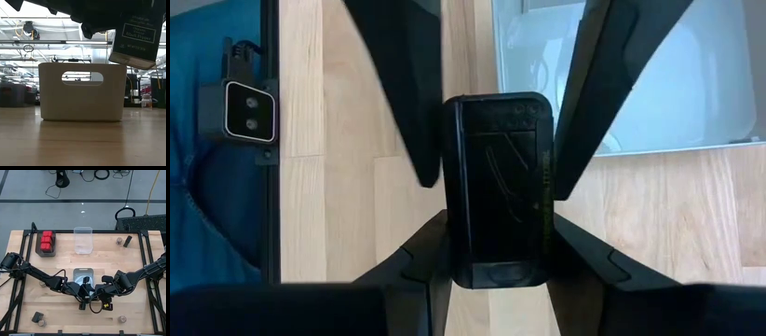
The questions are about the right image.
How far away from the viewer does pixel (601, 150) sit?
23.4 centimeters
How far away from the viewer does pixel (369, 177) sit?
25.8 centimeters
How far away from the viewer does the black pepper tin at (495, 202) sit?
8.5 centimeters
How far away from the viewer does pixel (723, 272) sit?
21.9 centimeters
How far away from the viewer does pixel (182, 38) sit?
50.5 centimeters
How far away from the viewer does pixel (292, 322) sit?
3.7 centimeters
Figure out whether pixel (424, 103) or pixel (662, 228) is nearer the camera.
pixel (424, 103)
